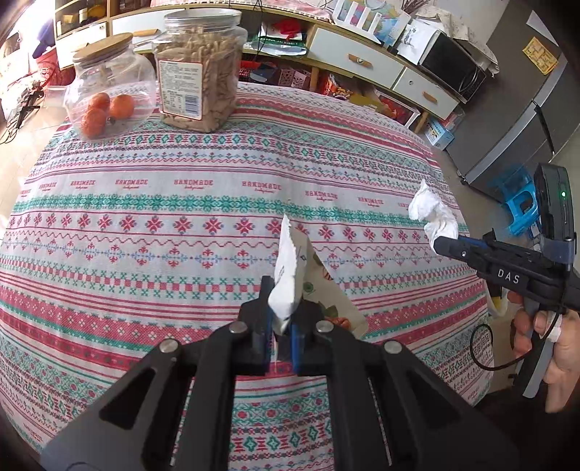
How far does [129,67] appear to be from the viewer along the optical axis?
169mm

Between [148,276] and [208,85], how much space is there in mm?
199

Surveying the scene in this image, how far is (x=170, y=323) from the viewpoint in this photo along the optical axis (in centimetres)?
14.7

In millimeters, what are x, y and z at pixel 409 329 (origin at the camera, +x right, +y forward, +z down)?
(142, 197, 112)

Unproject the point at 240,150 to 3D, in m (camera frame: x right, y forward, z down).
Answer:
(-0.046, 0.244, -0.089)

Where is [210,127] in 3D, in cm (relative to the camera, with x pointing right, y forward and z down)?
(-8.6, 24.4, -12.3)

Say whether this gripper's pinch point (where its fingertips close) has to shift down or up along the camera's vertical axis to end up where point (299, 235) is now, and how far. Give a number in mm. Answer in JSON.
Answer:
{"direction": "up", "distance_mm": 31}

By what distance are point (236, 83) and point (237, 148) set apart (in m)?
0.096

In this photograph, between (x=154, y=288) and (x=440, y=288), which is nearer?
(x=154, y=288)

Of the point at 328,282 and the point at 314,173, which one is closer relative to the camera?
the point at 328,282

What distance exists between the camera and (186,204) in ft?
0.653

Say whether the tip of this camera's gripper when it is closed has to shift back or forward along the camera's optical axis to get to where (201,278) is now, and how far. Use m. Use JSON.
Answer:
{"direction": "forward", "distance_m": 0.041}

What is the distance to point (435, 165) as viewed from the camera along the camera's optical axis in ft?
1.311

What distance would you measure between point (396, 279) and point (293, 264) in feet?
0.595

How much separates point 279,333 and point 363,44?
1117 mm

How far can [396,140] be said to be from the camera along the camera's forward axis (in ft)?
1.218

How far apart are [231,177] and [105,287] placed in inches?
6.48

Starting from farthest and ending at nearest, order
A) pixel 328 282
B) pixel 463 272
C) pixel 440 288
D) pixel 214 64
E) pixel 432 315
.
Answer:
pixel 463 272, pixel 440 288, pixel 432 315, pixel 214 64, pixel 328 282

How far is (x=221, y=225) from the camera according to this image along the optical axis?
7.81 inches

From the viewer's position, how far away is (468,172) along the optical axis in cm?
102.4

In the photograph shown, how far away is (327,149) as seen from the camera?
0.294m

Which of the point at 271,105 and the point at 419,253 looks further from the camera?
the point at 271,105

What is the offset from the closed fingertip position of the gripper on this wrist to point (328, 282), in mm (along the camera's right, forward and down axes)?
(32, 11, 1)

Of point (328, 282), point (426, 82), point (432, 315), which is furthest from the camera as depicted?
point (426, 82)

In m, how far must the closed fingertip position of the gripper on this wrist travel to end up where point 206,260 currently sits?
0.080

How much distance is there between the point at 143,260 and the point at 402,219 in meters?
0.306

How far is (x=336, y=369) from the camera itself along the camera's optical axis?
0.054 meters
